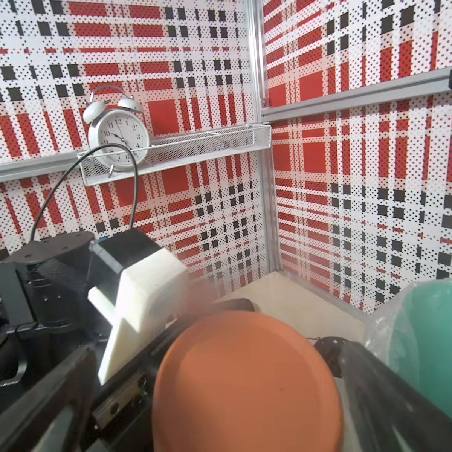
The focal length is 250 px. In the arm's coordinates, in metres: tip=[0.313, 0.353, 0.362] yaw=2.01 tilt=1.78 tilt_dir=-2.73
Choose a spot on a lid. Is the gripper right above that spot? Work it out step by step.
Lid: pixel (247, 384)
Going straight down, the gripper lands at: (226, 427)
Offset right in the picture ≈ 0.010 m
Offset up in the picture ≈ 0.017 m
Picture right, in the arm's axes = (cos(yaw), sin(yaw)) = (cos(2.01), sin(2.01)) = (-0.425, 0.905)
Picture up, in the arm's axes = (-sin(yaw), cos(yaw)) = (-0.905, -0.425)
Move = offset right × picture right + offset up × picture up = 0.010 × (-0.425, 0.905) + 0.017 × (-0.905, -0.425) = (-0.020, 0.002) m
Goal = tip + move = (0.313, 0.353) + (-0.020, 0.002) = (0.293, 0.355) m
Distance to move = √((-0.020)² + 0.002²) = 0.02010 m
Lined up (within 0.02 m)? 0.02010 ≥ 0.02, so no
